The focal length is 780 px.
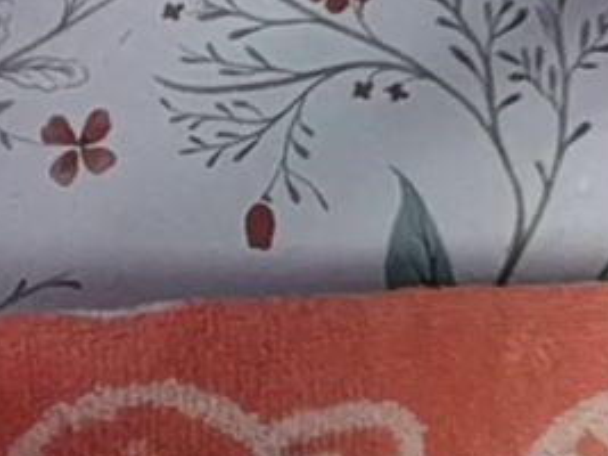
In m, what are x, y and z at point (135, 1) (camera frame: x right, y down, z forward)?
(-0.033, -0.042, 0.141)

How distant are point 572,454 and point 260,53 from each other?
92 mm

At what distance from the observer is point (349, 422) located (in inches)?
4.78

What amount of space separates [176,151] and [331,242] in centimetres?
3.2

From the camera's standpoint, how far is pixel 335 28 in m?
0.146

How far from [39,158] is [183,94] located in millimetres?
29

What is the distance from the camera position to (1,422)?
0.377 ft

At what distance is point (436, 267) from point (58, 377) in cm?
7.0

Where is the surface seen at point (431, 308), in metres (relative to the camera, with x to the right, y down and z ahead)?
(0.021, 0.013, 0.125)

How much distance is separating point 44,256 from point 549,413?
9.2cm

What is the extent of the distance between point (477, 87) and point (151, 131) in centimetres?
6.3

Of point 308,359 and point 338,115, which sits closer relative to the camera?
point 308,359

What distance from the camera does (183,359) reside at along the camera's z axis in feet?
0.396

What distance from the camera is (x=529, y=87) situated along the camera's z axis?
0.149 meters

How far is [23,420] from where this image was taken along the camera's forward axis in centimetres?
11.6

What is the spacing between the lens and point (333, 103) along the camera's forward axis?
14.3cm

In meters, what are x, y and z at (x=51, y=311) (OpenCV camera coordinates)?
(-0.045, 0.014, 0.131)

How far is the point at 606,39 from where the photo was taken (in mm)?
154

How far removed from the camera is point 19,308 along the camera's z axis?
13.1cm

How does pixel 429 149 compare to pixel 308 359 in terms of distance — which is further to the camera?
pixel 429 149
